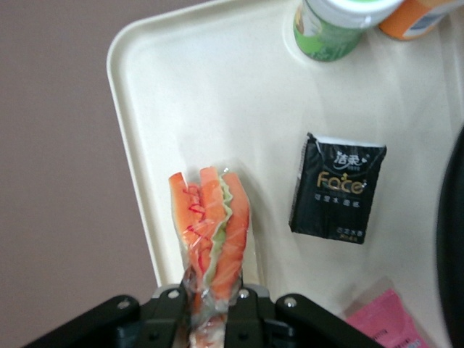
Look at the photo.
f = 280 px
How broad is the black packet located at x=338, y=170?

~5.1 cm

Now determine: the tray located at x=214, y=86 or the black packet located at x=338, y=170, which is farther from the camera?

the tray

